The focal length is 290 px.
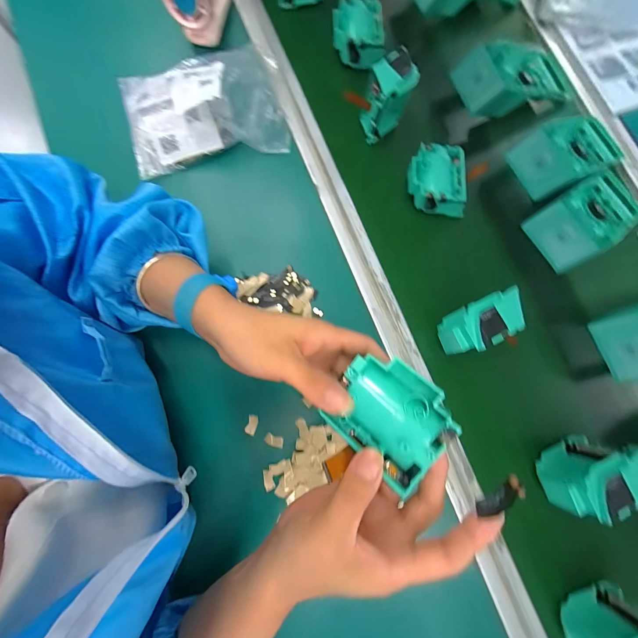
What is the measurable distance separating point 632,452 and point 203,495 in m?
0.436

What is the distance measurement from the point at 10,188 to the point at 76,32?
44.40 inches

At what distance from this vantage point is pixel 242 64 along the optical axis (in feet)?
1.176

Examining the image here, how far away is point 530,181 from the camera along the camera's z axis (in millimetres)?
387

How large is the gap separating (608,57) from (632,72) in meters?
0.045

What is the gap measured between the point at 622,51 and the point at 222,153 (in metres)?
0.675

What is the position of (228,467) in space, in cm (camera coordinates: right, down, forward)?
(-10.0, 16.3, 32.2)

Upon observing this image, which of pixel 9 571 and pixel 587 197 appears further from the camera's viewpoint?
pixel 587 197

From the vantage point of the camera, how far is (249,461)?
322 mm

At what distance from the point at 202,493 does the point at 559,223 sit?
20.42 inches

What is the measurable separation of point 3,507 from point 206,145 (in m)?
0.382

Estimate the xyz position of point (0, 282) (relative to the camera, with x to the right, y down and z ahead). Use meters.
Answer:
(-0.202, -0.023, 0.186)

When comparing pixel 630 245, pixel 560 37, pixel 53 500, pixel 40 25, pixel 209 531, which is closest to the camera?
pixel 53 500

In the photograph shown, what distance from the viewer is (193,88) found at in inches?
13.39

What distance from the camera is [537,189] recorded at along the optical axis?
38.3 cm

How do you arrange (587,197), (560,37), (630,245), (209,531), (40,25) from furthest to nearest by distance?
(40,25)
(560,37)
(587,197)
(630,245)
(209,531)

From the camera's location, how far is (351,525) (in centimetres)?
17.0

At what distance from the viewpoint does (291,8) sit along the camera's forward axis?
44.8 centimetres

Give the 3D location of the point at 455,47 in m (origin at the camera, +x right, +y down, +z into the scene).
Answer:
(0.245, -0.489, 0.526)

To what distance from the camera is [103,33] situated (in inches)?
34.28

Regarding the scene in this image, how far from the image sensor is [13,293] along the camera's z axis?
19.1 centimetres

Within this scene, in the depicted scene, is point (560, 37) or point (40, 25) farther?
point (40, 25)

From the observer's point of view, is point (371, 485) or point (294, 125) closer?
point (371, 485)
